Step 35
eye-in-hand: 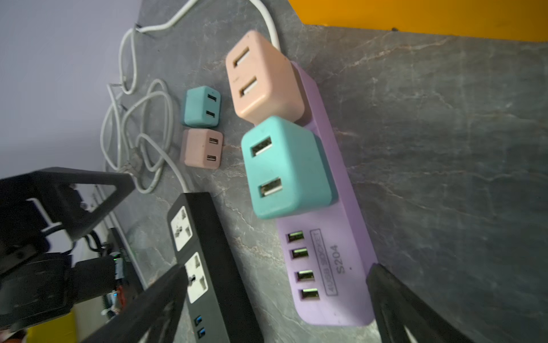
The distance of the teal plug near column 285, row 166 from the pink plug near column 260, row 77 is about 4.5 cm.
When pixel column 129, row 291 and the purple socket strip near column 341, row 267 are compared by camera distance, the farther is pixel column 129, row 291.
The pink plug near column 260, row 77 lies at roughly 9.6 cm from the camera.
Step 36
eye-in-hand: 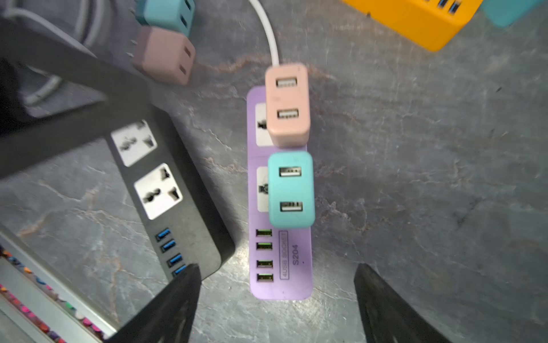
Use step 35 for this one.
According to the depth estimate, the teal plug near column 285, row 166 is 8.3 cm from the camera.
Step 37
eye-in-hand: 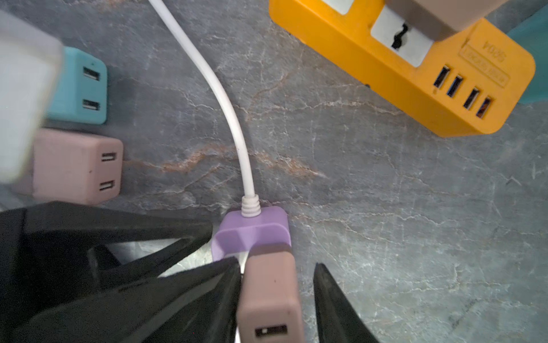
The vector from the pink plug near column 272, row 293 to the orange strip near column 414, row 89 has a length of 12.7 cm.
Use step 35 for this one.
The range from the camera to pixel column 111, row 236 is 41.7 cm.
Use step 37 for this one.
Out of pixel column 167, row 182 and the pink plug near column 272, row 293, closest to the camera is the pink plug near column 272, row 293.
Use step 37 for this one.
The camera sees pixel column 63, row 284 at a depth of 8.6 cm.
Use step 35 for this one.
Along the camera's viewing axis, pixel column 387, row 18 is 12.1 cm out.
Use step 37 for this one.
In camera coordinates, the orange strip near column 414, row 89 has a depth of 11.3 cm.
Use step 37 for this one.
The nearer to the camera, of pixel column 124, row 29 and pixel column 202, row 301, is pixel column 202, row 301.
